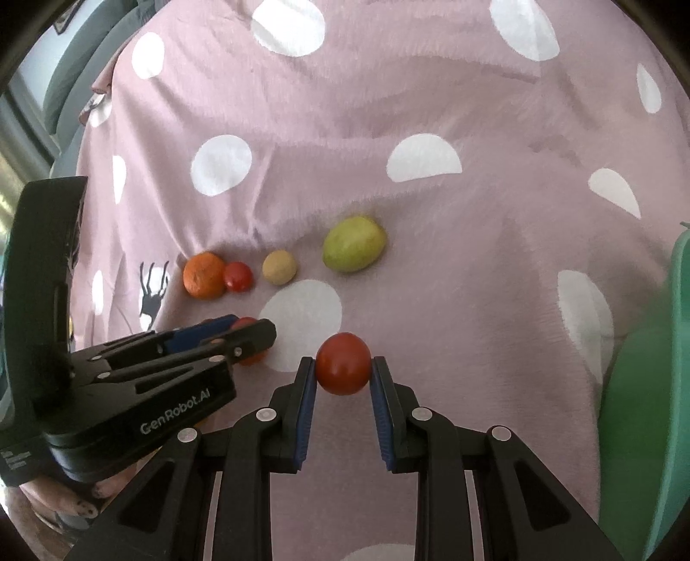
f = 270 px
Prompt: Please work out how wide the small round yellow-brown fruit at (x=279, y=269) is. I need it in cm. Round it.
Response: The small round yellow-brown fruit at (x=279, y=269) is approximately 3 cm in width.

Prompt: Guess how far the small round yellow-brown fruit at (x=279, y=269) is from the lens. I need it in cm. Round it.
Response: The small round yellow-brown fruit at (x=279, y=269) appears at a camera distance of 19 cm.

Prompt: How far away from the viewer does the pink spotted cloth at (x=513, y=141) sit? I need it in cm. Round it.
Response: The distance from the camera to the pink spotted cloth at (x=513, y=141) is 17 cm.

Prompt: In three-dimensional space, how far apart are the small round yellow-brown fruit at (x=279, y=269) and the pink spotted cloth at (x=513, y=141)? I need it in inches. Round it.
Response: The distance of the small round yellow-brown fruit at (x=279, y=269) from the pink spotted cloth at (x=513, y=141) is about 9 in.

